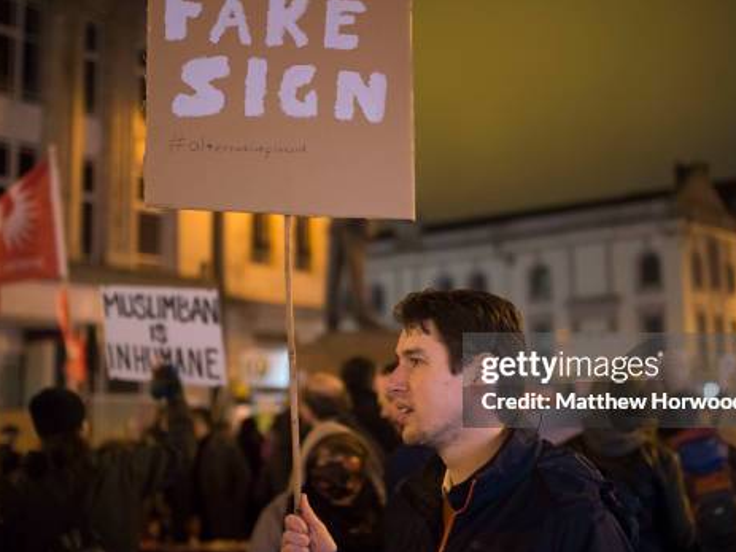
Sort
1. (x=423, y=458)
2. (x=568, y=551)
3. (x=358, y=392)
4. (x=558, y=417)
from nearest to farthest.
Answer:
(x=568, y=551) < (x=558, y=417) < (x=423, y=458) < (x=358, y=392)

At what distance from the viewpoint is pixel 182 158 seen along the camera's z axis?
3.37m

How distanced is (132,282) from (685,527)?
18645mm

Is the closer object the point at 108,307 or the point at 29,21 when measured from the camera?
the point at 108,307

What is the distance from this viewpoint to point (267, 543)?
176 inches

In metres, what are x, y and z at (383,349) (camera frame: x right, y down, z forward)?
(0.25, 1.17, 15.96)

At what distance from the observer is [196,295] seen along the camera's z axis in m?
7.86

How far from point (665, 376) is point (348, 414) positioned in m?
2.92

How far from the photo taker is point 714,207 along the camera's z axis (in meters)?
51.5

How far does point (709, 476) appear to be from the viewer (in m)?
5.51

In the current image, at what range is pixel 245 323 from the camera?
982 inches

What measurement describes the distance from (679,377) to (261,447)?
7.06 metres

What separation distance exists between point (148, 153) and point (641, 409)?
2.07m

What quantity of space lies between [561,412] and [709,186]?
52.8 metres

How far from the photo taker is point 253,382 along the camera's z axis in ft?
82.7

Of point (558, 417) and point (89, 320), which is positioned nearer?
point (558, 417)

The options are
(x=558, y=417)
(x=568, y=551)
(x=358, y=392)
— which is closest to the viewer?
(x=568, y=551)

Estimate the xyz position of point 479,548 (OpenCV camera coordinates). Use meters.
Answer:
(0.28, 0.69, 2.53)

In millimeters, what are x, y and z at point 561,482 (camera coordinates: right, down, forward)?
(488, 520, 2508)

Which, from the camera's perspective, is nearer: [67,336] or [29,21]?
[67,336]

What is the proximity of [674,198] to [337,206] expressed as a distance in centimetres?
4730

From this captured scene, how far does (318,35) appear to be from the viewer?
3.51 meters

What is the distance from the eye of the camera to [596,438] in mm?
4621
